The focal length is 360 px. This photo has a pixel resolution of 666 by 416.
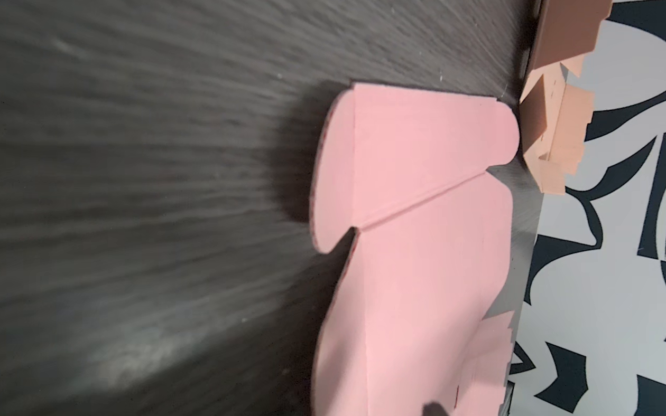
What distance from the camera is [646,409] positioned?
0.479 metres

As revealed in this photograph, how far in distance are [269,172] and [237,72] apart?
20mm

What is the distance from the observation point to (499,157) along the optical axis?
0.226 m

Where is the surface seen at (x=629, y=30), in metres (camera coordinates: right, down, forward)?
(0.420, -0.235, 0.481)

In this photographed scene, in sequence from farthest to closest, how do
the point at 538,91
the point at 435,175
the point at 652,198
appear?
1. the point at 652,198
2. the point at 538,91
3. the point at 435,175

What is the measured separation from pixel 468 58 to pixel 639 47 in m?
0.502

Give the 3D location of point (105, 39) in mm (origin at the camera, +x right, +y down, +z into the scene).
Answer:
(-32, -22, 54)

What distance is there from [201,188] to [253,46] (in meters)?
0.028

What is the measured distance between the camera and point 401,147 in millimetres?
121

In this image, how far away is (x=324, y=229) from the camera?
0.094m

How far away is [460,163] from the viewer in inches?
6.81

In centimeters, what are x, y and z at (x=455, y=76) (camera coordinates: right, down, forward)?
(5.5, -5.4, 15.5)

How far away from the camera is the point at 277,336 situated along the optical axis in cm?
9.2

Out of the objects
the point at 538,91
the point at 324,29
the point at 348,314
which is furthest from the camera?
the point at 538,91

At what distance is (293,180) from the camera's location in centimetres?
8.7

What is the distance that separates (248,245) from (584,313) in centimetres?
62.3

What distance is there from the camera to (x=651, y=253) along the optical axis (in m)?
0.470

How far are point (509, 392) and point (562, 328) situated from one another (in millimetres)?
144

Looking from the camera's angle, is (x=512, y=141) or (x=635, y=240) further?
(x=635, y=240)

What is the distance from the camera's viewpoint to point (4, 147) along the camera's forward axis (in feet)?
0.155

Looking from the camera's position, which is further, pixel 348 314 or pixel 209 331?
pixel 348 314

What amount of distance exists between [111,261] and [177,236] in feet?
0.036
